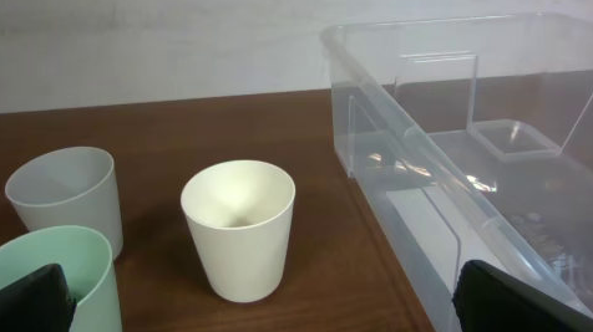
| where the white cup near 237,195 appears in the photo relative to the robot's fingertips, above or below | Above |
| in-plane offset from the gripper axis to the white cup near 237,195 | Left: 2.4 centimeters; down: 10.4 centimeters |
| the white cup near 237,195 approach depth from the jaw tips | 19.3 centimeters |
